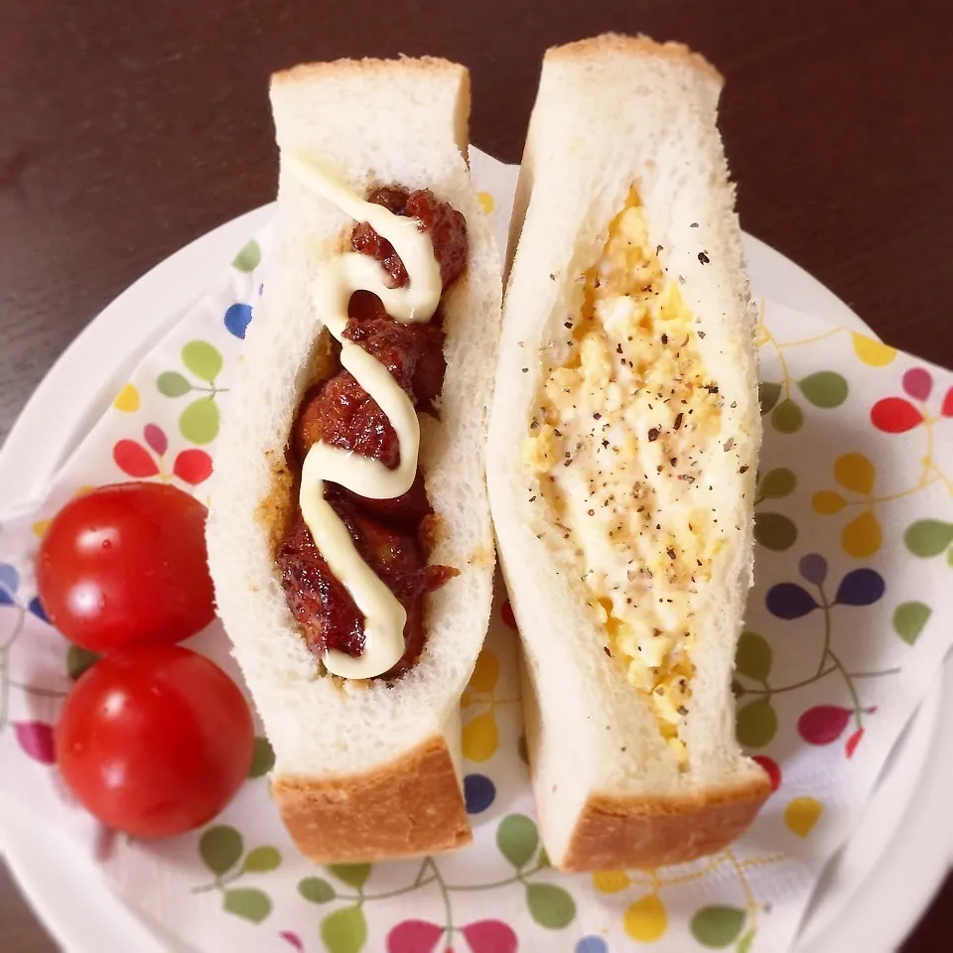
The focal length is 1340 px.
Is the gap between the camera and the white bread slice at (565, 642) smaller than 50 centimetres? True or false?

True

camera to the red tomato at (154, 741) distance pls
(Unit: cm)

About 21.3 centimetres

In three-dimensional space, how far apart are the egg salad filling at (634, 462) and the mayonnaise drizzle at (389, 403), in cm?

About 3.8 centimetres

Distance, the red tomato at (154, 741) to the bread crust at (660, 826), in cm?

About 8.0 centimetres

